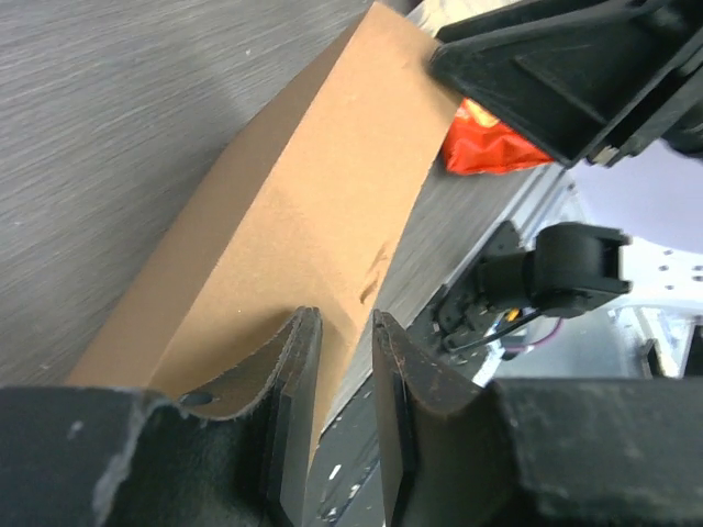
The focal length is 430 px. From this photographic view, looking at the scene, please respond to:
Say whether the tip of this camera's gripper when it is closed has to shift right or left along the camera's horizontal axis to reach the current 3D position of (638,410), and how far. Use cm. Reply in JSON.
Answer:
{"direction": "right", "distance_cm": 2.5}

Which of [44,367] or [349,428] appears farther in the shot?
[349,428]

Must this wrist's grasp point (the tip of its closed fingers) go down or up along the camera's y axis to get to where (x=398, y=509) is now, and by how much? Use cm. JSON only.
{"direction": "down", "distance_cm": 3.0}

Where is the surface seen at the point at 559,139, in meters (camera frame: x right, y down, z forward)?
(0.097, -0.059, 0.201)

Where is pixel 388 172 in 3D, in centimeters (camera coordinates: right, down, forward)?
(1.5, -3.9, 18.2)

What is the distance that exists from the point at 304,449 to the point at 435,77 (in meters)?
0.17

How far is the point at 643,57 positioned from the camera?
17.3 cm

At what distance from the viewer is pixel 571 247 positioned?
0.40 metres

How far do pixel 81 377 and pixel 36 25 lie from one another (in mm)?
223

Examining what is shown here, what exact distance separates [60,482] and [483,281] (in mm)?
487

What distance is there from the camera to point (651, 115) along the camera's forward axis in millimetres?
183

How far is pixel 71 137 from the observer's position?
0.27 meters

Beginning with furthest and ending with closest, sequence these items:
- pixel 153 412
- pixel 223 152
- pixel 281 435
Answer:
pixel 223 152, pixel 281 435, pixel 153 412

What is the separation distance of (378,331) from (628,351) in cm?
80.3

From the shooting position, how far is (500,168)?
523 millimetres

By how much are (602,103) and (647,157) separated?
1.806ft

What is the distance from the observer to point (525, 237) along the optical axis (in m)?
0.59

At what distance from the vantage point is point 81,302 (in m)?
0.26

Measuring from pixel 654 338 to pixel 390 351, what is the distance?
898 millimetres

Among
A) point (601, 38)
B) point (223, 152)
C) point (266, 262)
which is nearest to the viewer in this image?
point (266, 262)

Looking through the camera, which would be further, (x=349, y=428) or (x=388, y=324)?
(x=349, y=428)

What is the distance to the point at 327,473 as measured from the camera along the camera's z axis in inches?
14.01

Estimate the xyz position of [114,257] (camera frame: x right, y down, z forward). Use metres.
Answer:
(-0.155, -0.005, 0.279)

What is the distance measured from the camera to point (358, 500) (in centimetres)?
36.8

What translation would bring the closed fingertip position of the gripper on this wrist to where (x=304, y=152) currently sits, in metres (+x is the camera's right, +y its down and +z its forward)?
(-0.015, -0.062, 0.016)

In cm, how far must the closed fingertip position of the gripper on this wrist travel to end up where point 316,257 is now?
2.6

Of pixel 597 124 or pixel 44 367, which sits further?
pixel 44 367
